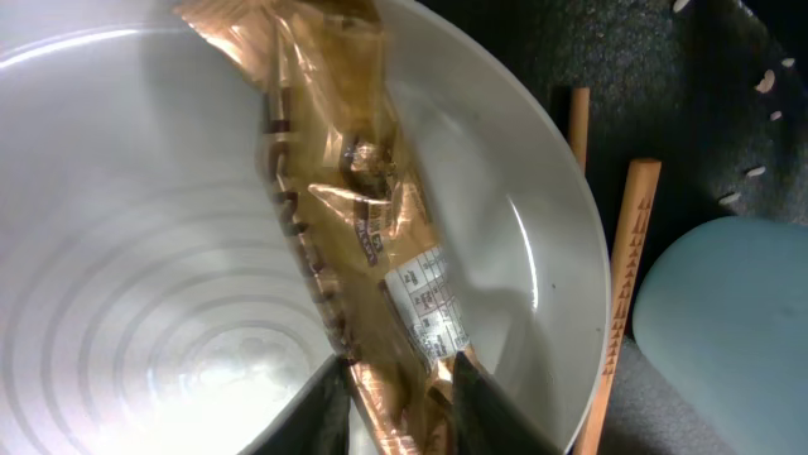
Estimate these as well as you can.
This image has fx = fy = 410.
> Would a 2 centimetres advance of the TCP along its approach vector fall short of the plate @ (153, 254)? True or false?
False.
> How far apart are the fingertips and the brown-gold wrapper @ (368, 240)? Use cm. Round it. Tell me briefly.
Right now, the brown-gold wrapper @ (368, 240) is 3 centimetres from the gripper tips.
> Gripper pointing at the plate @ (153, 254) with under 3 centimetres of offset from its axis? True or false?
False.
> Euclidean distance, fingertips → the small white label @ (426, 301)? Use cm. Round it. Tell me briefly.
The distance separating the small white label @ (426, 301) from the fingertips is 2 centimetres.
